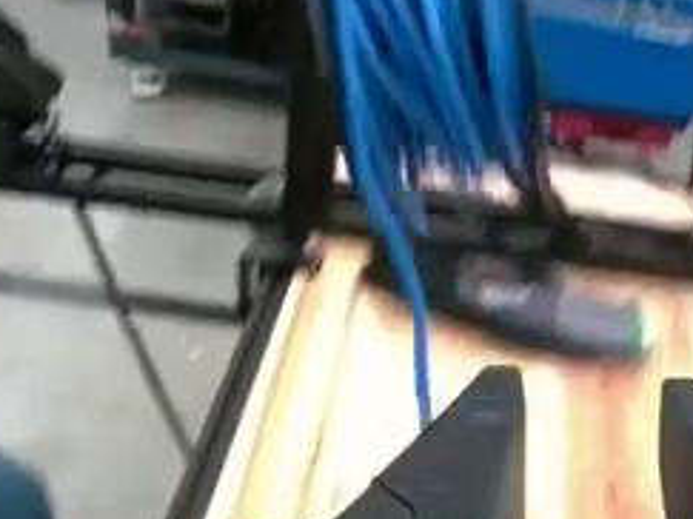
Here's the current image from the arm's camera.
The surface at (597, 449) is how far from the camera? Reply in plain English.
It's roughly 58.3 cm from the lens.
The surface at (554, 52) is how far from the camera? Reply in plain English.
It's roughly 211.8 cm from the lens.
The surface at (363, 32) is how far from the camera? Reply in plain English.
It's roughly 20.3 cm from the lens.
